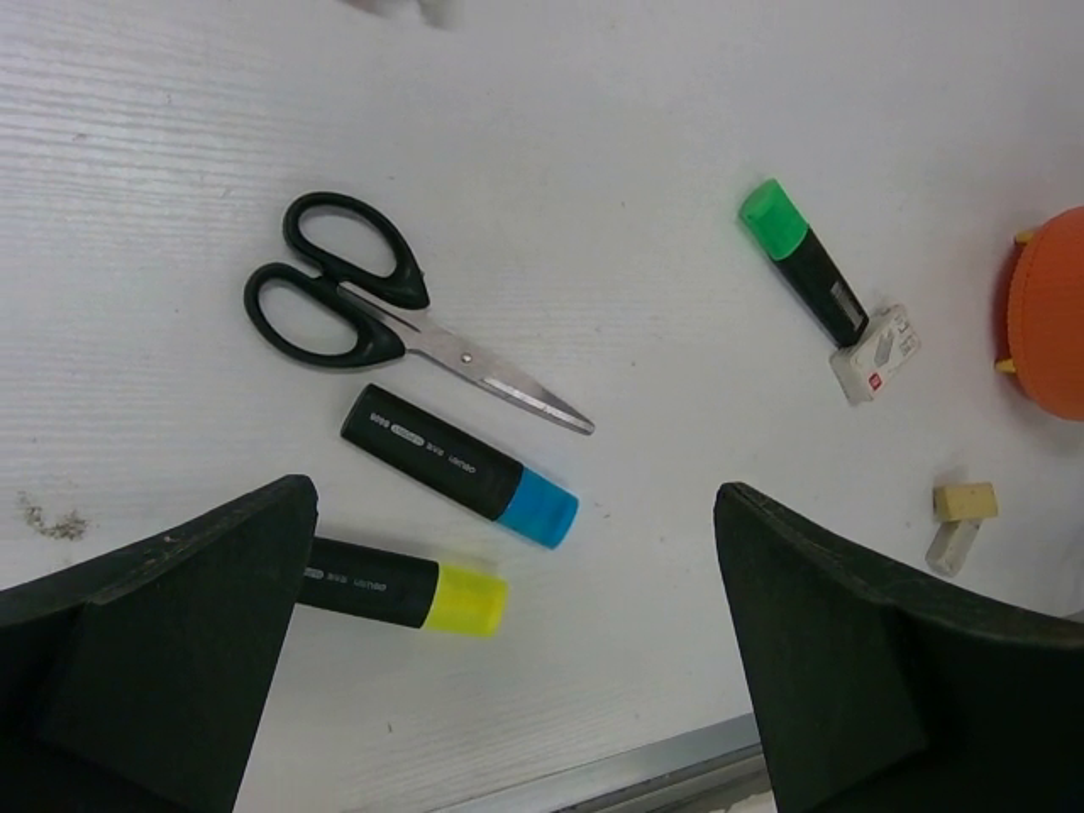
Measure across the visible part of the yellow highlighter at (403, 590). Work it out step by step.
True span ~ 2.7 cm
Edges: (396, 624), (411, 556)
Span in pixels = sqrt((411 - 396)**2 + (624 - 556)**2) = 70 px
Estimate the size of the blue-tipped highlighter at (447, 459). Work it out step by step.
True span ~ 10.5 cm
Edges: (354, 408), (569, 527)
Span in pixels = sqrt((569 - 354)**2 + (527 - 408)**2) = 246 px
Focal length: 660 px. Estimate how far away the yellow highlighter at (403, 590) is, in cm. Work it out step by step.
Distance from the camera = focal length * true span / span in pixels = 660 * 2.7 / 70 = 25.5 cm
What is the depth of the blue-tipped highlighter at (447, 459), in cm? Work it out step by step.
Distance from the camera = focal length * true span / span in pixels = 660 * 10.5 / 246 = 28.2 cm
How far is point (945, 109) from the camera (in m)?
0.408
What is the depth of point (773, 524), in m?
0.115
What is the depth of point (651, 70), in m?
0.311
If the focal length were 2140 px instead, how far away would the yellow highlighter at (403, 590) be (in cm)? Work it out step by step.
Distance from the camera = focal length * true span / span in pixels = 2140 * 2.7 / 70 = 82.5 cm
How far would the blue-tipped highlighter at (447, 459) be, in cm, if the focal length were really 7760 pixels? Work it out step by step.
Distance from the camera = focal length * true span / span in pixels = 7760 * 10.5 / 246 = 331.2 cm
